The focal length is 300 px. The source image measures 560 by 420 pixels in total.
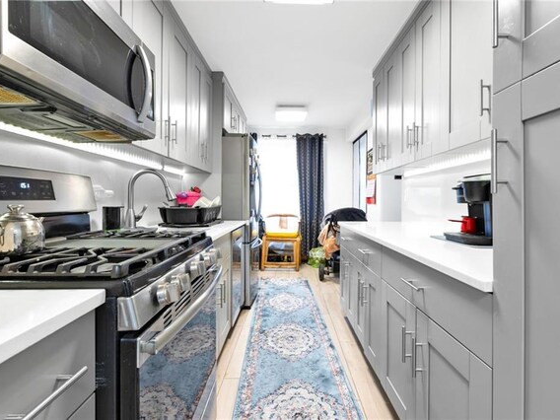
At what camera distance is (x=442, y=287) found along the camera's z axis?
0.97m

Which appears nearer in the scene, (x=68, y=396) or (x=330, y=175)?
(x=68, y=396)

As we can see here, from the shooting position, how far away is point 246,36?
2.44 meters

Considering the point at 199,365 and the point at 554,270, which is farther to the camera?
the point at 199,365

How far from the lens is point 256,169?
3584 mm

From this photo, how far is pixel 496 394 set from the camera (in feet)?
2.38

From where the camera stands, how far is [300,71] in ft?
10.1

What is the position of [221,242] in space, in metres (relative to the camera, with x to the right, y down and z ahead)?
(-0.40, 0.22, 2.05)

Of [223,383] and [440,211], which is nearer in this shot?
[223,383]

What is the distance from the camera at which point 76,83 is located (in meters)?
0.92

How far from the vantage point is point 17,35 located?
738 mm

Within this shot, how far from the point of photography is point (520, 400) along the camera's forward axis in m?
0.65

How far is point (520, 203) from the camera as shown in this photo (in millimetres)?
664

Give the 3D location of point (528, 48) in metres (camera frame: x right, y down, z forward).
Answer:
(0.55, -0.36, 0.64)

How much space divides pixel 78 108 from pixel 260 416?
156cm

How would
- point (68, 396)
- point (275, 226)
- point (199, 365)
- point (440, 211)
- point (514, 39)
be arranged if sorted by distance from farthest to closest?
1. point (275, 226)
2. point (440, 211)
3. point (199, 365)
4. point (514, 39)
5. point (68, 396)

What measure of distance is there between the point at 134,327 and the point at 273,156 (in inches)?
194

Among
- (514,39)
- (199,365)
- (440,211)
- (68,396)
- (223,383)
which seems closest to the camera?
(68,396)

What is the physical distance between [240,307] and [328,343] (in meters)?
0.94

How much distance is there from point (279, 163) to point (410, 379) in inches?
179

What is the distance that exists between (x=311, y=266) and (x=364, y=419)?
3476 mm

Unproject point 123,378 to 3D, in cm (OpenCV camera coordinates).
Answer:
(-35, 37, 68)

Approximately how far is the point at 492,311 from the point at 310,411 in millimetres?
1172
